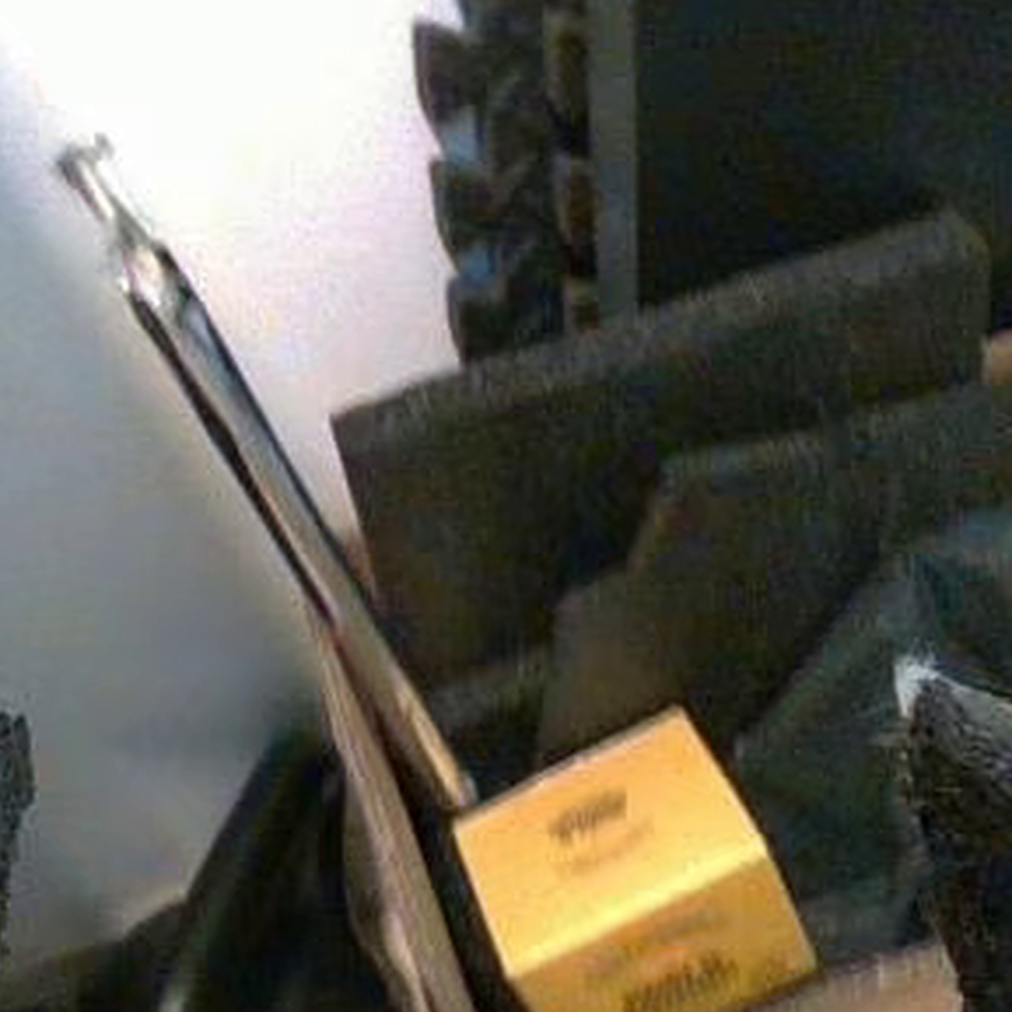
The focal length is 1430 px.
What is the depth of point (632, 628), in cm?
51.9
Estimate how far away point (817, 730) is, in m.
0.540
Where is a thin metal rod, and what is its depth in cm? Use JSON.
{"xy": [152, 278], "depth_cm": 43.3}
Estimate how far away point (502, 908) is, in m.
0.504
